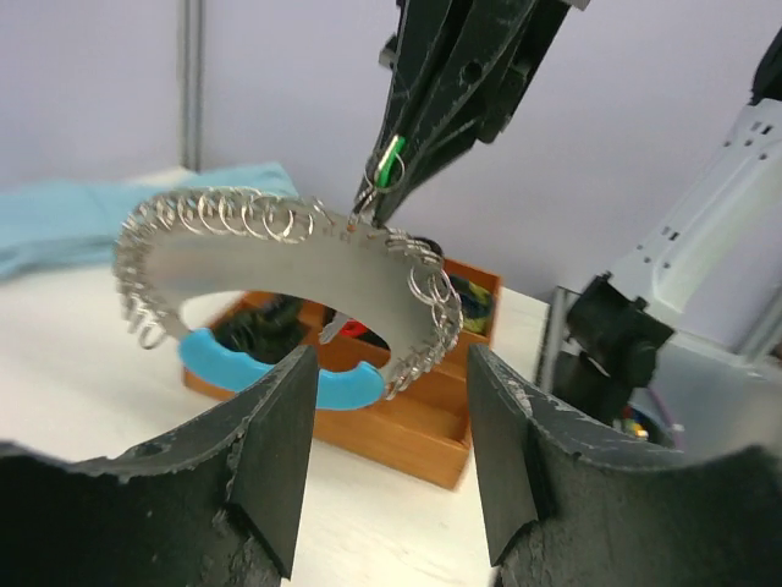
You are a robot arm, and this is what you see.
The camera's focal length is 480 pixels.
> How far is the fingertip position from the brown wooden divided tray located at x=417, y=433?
Something like 9.9 in.
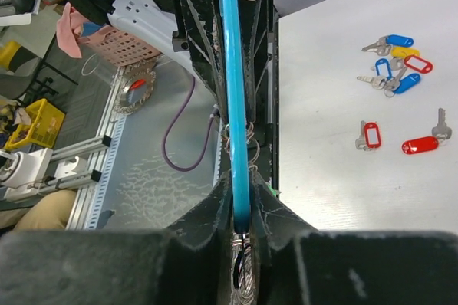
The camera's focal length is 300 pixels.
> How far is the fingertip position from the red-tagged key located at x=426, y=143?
Something like 15.6 in.
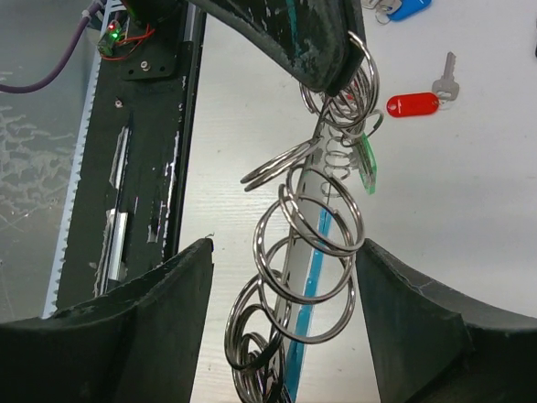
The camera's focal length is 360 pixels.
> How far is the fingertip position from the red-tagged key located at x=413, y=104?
Something like 10.0 in.
